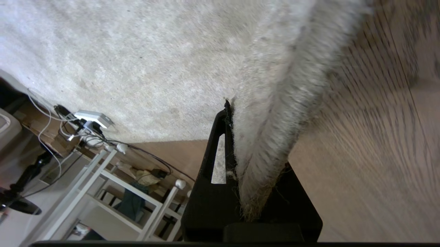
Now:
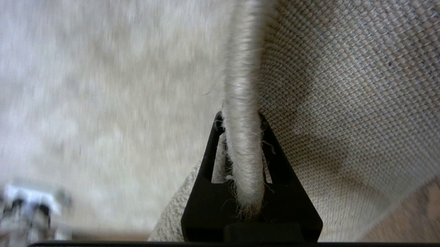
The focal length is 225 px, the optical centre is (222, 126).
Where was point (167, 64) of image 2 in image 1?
[87, 8]
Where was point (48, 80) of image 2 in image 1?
[47, 33]
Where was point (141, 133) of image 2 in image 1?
[109, 62]
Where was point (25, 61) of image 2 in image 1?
[30, 23]
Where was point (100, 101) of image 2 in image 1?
[77, 43]
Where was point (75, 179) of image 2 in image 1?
[103, 103]
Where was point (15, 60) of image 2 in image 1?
[26, 23]
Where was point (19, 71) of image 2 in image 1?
[32, 30]
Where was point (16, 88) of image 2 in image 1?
[39, 43]
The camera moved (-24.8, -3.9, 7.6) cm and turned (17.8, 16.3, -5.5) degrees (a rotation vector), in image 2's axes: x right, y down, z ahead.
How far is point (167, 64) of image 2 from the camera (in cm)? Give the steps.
Same point in image 1: (87, 8)
Lens distortion: small
With the camera's turn undone = (87, 8) rotated by (-17.8, -16.3, 5.5) degrees = (17, 55)
Parallax in x = 17 - 167 = -150 px
Pixels from centre = 17 - 222 = -205 px
Depth = (focal length * move right - pixels from centre * move ahead) / parallax = (225 * (-24.8) - (-205) * 7.6) / (-150) = (-5580 - (-1558)) / (-150) = -4022 / (-150) = 26.8 cm
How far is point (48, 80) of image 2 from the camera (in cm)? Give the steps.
Same point in image 1: (47, 33)
Lens distortion: small
With the camera's turn undone = (47, 33) rotated by (-17.8, -16.3, 5.5) degrees = (-50, 70)
Parallax in x = -50 - 48 = -98 px
Pixels from centre = -50 - 222 = -272 px
Depth = (focal length * move right - pixels from centre * move ahead) / parallax = (225 * (-24.8) - (-272) * 7.6) / (-98) = (-5580 - (-2067.2)) / (-98) = -3512.8 / (-98) = 35.8 cm
